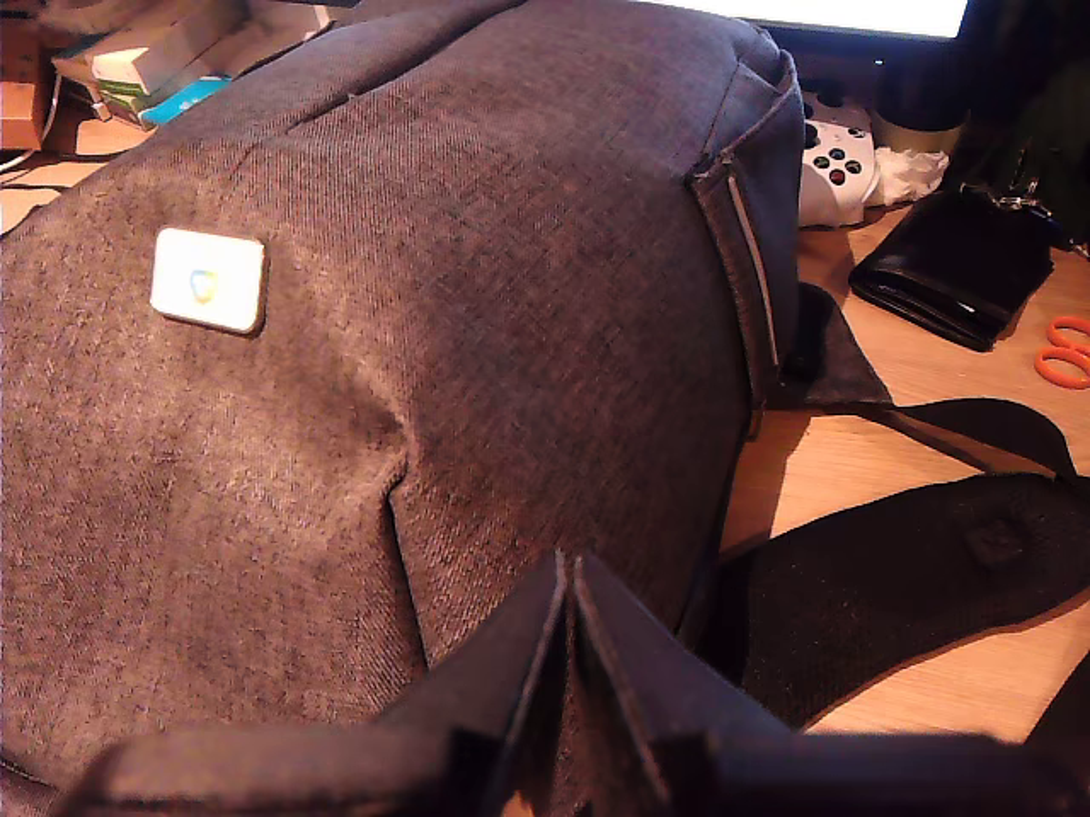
1. the tag at (210, 276) how wide
about 1.1 in
2. Out of the backpack at (520, 211) and the white game controller at (838, 157), which is closer in?
the backpack
